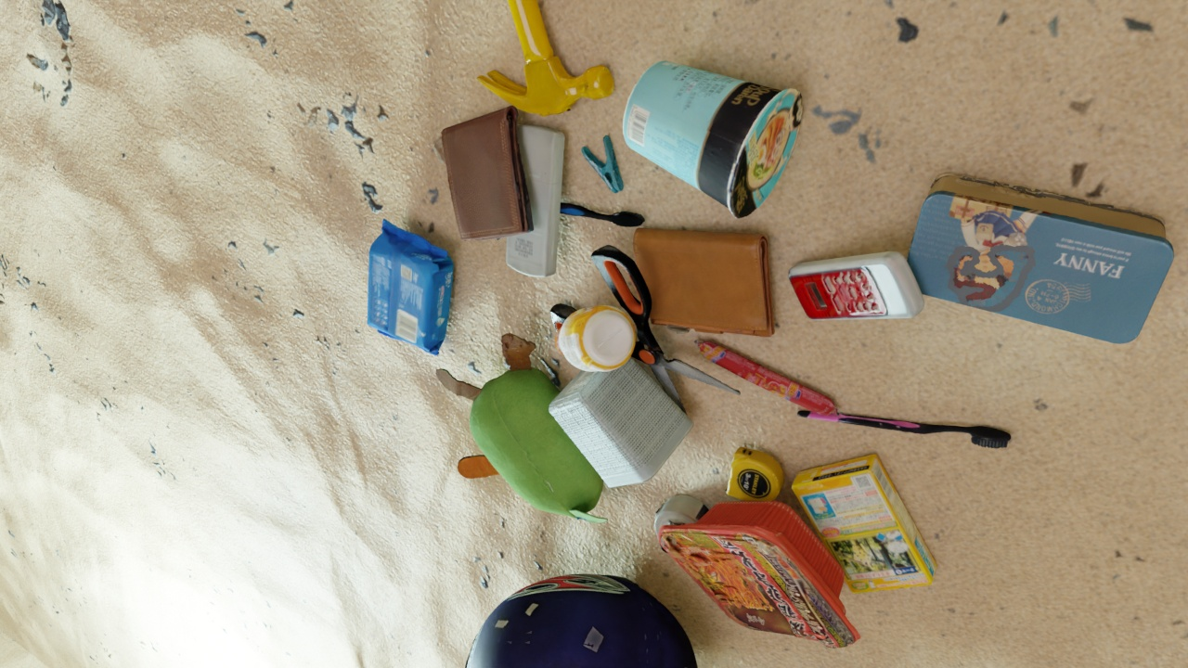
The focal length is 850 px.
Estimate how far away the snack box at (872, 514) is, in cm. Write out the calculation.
Opposite edges: (829, 463), (898, 588)
Physical size parallel to the image plane ~ 14.2 cm
Size in pixels = sqrt((898 - 829)**2 + (588 - 463)**2) = 143 px
Distance from the camera = focal length * physical size / size in pixels = 850 * 14.2 / 143 = 84.4 cm
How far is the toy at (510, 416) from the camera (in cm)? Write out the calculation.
Opposite edges: (508, 333), (598, 522)
Physical size parallel to the image plane ~ 24.1 cm
Size in pixels = sqrt((598 - 508)**2 + (522 - 333)**2) = 209 px
Distance from the camera = focal length * physical size / size in pixels = 850 * 24.1 / 209 = 98.0 cm
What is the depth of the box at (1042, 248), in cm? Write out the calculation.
Opposite edges: (915, 226), (1162, 287)
Physical size parallel to the image plane ~ 19.2 cm
Size in pixels = sqrt((1162 - 915)**2 + (287 - 226)**2) = 254 px
Distance from the camera = focal length * physical size / size in pixels = 850 * 19.2 / 254 = 64.3 cm
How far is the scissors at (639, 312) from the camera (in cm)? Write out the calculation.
Opposite edges: (609, 245), (728, 392)
Physical size parallel to the image plane ~ 19.1 cm
Size in pixels = sqrt((728 - 609)**2 + (392 - 245)**2) = 189 px
Distance from the camera = focal length * physical size / size in pixels = 850 * 19.1 / 189 = 85.9 cm
